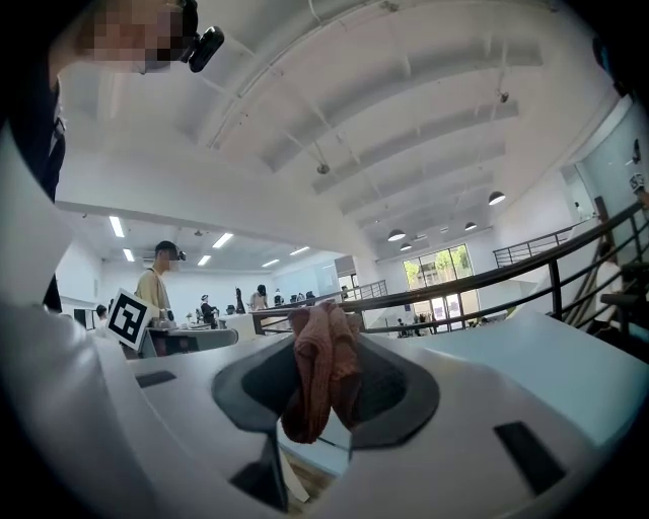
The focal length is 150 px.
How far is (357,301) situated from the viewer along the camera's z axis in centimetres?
110.6

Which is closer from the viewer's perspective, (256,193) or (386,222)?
(256,193)

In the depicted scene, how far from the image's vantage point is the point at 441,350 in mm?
543

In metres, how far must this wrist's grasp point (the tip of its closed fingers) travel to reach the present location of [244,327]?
1.60

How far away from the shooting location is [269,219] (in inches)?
101.22

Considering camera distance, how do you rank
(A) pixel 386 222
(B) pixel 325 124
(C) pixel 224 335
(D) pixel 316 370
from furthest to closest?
(A) pixel 386 222 → (B) pixel 325 124 → (C) pixel 224 335 → (D) pixel 316 370

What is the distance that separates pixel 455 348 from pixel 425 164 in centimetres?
449.1

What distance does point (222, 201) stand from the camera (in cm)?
193.3

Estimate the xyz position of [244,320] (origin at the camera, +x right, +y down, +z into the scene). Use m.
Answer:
(-0.811, 0.635, 1.363)

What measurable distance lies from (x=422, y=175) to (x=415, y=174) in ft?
0.67

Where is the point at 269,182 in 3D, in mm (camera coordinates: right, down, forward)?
(-1121, -1486, 2751)

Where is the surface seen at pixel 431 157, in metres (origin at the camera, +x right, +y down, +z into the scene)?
(2.688, -2.547, 3.001)

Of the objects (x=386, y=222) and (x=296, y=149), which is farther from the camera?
(x=386, y=222)

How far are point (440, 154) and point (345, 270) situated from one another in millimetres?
4719

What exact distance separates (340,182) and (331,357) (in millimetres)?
3983

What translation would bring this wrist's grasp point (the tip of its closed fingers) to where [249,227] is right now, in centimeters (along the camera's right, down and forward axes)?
(-118.1, -52.6, 211.9)

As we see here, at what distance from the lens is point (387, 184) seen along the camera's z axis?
405.9 centimetres

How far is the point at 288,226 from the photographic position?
2920 mm

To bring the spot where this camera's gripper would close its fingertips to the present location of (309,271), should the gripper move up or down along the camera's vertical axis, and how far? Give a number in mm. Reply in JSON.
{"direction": "down", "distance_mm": 490}

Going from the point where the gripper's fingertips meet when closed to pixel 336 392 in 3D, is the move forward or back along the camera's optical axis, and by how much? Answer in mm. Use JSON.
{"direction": "back", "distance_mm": 40}

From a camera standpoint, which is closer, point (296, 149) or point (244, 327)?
point (244, 327)

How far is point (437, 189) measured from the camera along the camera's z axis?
4.02 metres

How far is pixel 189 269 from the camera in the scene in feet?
15.07

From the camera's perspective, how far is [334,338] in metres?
0.08

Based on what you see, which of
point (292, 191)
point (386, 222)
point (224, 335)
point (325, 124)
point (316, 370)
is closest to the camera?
point (316, 370)

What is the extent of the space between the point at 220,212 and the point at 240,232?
1.429 ft

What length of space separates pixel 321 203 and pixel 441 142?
3.42m
